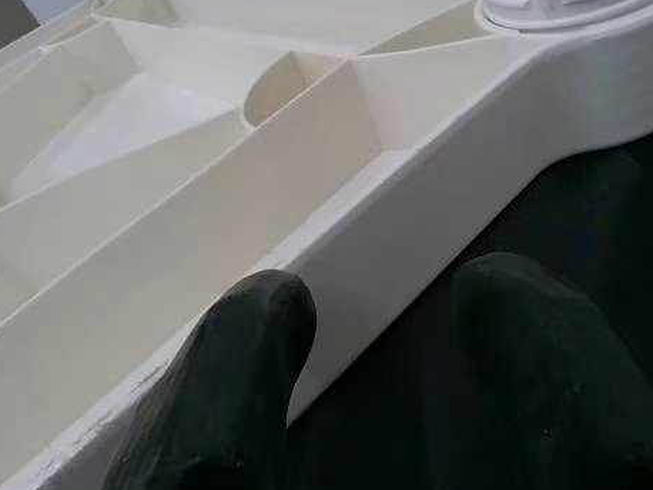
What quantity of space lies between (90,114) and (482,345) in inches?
11.68

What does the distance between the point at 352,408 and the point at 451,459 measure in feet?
0.08

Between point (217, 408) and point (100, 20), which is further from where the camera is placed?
point (100, 20)

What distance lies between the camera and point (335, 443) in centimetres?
12.7

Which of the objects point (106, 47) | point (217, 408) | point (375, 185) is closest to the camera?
point (217, 408)

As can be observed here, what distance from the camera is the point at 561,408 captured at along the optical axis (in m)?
0.06

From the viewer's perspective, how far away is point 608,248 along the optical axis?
136 millimetres

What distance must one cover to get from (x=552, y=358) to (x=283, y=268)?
54mm

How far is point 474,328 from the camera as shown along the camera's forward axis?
9.0 centimetres

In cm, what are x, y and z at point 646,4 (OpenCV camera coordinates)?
(7.5, -5.6, 13.0)

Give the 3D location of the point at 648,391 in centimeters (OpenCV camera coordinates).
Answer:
(3.6, 1.6, 6.3)

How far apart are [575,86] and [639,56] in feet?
0.05

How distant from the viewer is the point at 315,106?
162 mm

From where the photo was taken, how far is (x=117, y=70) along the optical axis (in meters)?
0.35

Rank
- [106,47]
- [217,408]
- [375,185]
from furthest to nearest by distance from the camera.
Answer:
[106,47], [375,185], [217,408]

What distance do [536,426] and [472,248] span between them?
82mm

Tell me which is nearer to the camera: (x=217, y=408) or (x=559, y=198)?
(x=217, y=408)

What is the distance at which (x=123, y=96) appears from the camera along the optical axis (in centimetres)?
33.5

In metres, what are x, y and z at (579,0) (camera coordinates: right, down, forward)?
(0.058, -0.056, 0.128)

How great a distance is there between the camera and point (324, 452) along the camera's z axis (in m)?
0.13

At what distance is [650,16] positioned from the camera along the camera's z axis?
12.9 centimetres

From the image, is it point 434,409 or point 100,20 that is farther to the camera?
point 100,20

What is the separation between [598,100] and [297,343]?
0.364ft
